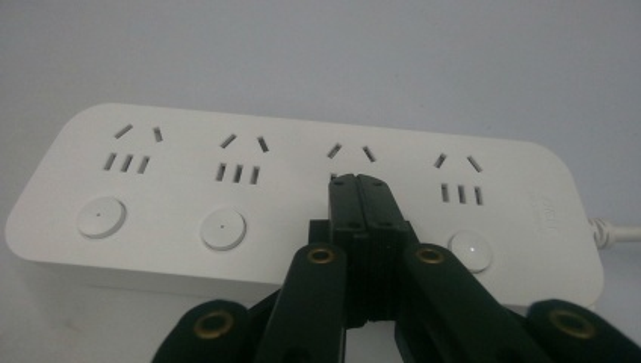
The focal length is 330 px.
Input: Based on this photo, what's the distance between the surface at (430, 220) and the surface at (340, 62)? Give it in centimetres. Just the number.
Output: 12.2
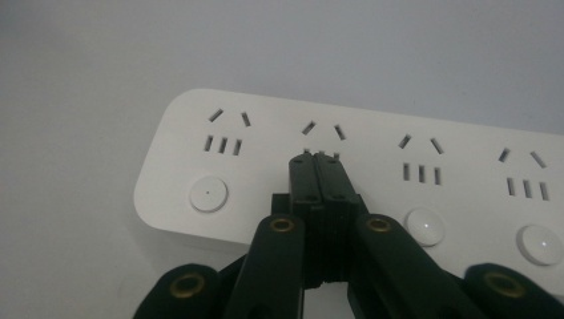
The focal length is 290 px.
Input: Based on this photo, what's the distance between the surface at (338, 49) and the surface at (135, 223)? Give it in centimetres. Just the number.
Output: 15.7
